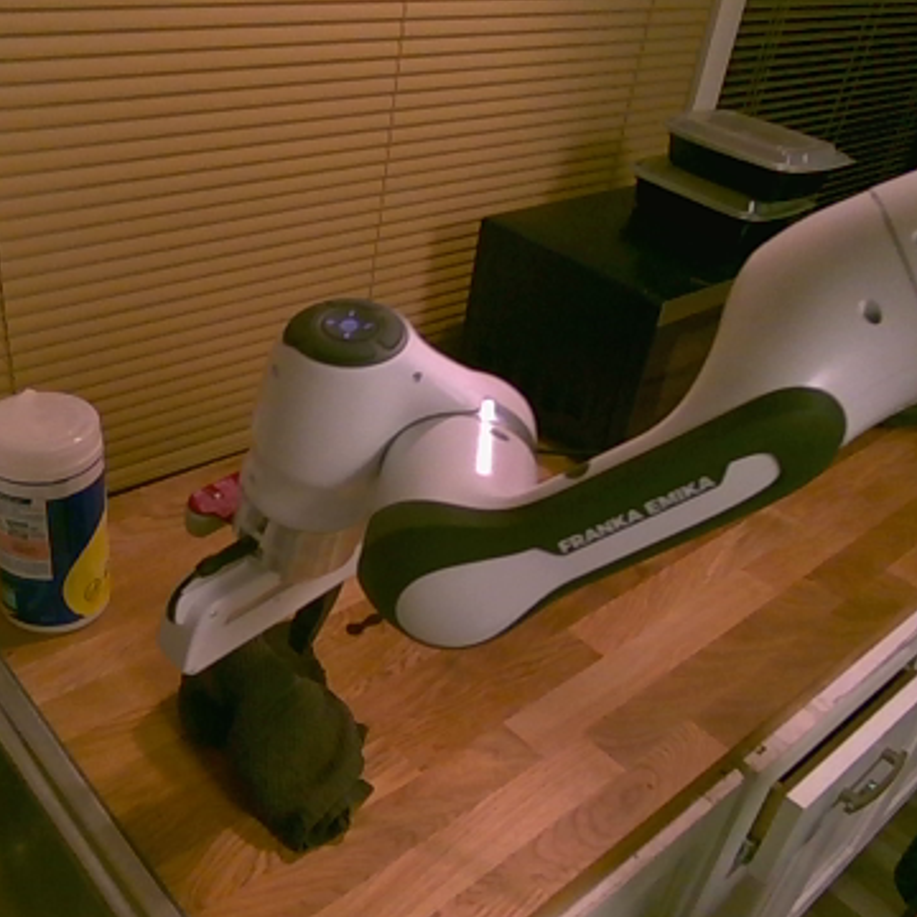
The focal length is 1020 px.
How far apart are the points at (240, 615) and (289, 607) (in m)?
0.06
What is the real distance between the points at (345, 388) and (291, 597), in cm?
21.2
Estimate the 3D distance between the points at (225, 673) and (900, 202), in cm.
51.9
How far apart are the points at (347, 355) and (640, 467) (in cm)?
17.0
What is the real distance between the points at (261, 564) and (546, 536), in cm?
22.5
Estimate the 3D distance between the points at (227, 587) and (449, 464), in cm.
17.9
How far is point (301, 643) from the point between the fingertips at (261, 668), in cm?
4.0
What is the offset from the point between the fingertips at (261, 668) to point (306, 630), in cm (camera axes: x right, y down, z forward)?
3.7, -3.1, 0.2
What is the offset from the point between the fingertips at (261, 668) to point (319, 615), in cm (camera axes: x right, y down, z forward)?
4.7, -4.6, -1.6
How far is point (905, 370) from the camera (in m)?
0.48
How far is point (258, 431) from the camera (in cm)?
62.1
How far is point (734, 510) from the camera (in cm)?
50.8
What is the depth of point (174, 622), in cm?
67.5
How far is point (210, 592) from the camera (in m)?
0.66
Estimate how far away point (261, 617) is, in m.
0.71
